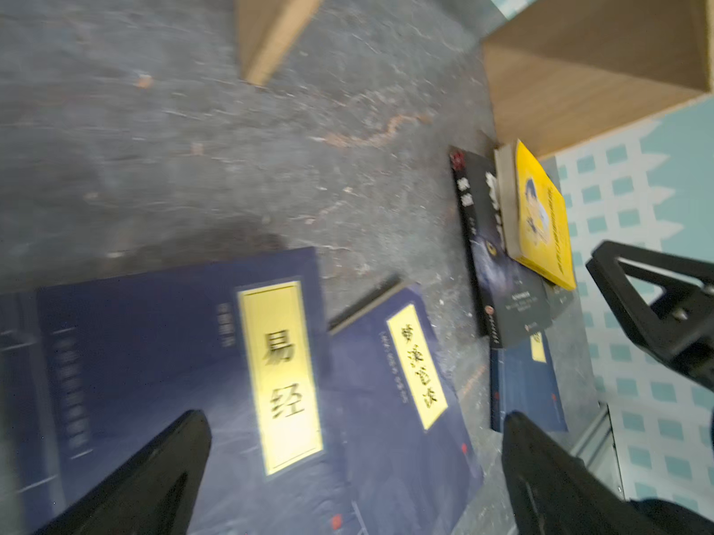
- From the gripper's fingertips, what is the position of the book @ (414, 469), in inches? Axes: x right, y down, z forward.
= [1.9, 4.0, 5.3]
